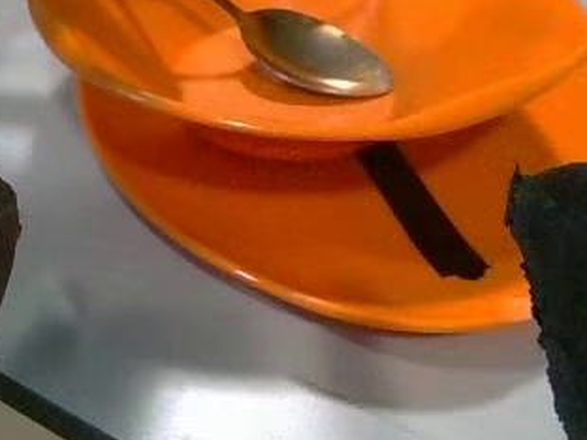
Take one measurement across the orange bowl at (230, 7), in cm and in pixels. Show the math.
True size ≈ 17.6 cm
Opposite edges: (33, 11), (578, 0)
Apparent size = sqrt((578 - 33)^2 + (11 - 0)^2) = 545 px
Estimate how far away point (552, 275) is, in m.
0.087
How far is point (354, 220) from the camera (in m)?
0.244
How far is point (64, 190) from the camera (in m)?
0.257
